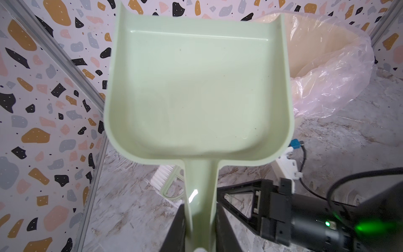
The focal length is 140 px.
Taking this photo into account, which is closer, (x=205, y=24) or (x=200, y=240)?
(x=200, y=240)

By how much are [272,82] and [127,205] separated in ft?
1.478

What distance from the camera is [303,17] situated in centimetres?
30.8

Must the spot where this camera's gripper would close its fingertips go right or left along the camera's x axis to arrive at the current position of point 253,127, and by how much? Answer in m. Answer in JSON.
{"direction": "right", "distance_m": 0.044}

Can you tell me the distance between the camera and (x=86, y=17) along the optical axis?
41.6cm

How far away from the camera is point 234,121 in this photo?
0.114m

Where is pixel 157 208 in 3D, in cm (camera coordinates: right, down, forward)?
(-11.3, 19.1, 38.6)

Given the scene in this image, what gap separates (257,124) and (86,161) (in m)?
0.610

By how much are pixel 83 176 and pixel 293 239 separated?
59.9 centimetres

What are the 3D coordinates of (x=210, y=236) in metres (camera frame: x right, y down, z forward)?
(0.005, 0.046, 0.067)

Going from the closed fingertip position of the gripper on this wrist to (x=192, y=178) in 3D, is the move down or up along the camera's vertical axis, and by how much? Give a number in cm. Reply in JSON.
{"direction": "up", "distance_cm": 2.6}

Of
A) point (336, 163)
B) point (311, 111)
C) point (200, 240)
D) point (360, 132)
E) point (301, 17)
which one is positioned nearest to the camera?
point (200, 240)

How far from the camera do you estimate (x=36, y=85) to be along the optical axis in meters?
0.395

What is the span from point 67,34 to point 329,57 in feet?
2.200

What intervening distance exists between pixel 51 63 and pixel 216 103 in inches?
24.09

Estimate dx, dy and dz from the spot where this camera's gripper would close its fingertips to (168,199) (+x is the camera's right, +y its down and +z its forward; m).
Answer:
(-0.084, 0.120, 0.299)

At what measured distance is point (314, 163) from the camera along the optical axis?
39.5cm

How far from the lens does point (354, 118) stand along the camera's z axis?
0.453 meters

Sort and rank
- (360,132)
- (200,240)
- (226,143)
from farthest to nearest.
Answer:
(360,132)
(226,143)
(200,240)

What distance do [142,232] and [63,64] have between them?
0.555m

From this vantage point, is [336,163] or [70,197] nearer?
[336,163]

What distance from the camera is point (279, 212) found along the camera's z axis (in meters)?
0.158

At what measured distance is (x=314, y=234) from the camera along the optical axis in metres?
0.154

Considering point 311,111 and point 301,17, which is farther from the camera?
point 301,17

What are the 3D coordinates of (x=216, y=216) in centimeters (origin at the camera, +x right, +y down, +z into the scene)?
(0.9, 4.2, 7.6)

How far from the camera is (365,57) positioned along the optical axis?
8.68 inches

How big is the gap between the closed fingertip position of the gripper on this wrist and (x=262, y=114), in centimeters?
8.6
